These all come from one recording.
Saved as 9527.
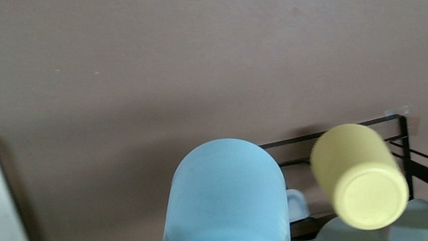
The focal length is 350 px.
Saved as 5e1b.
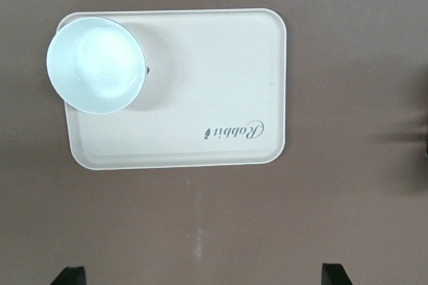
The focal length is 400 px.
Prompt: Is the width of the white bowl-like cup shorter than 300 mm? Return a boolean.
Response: true

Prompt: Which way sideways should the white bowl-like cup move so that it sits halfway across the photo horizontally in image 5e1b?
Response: right

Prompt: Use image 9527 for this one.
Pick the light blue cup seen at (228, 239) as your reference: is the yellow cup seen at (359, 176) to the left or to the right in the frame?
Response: right

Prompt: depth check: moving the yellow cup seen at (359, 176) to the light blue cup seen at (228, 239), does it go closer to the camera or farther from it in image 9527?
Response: closer

